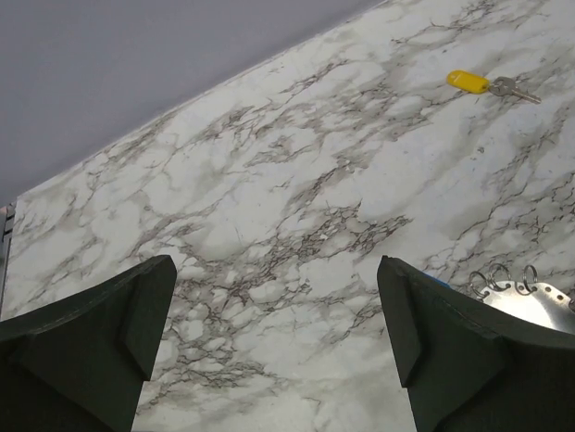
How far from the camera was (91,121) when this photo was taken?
56.1 cm

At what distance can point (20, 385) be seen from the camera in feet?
0.223

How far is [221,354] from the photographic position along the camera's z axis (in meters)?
0.368

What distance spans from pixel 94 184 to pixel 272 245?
330mm

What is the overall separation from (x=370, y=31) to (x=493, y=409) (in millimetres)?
527

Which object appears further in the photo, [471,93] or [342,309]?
[471,93]

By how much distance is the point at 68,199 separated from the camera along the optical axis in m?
0.565

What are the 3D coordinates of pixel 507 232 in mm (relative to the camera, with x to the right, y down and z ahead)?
(201, 15, 326)

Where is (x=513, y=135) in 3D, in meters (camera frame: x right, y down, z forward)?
(0.230, -0.081, 0.364)

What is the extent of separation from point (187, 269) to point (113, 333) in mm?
336

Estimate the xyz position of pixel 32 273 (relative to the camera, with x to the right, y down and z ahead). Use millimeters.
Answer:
(-365, 82, 519)

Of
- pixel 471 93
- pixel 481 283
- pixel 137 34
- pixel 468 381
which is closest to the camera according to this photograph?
pixel 468 381

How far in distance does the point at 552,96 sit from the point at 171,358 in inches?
18.99

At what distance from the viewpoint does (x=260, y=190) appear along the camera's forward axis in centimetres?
44.3

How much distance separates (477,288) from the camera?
0.314 metres

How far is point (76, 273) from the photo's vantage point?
48.8 centimetres

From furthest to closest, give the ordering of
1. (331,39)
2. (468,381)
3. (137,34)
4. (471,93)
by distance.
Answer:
(331,39), (137,34), (471,93), (468,381)

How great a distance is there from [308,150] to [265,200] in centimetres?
8.2

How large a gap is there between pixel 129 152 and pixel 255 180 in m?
0.239

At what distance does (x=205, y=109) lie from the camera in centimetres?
54.6

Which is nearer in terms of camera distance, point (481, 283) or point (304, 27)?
point (481, 283)

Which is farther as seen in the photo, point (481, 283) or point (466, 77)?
point (466, 77)

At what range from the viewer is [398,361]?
131 millimetres
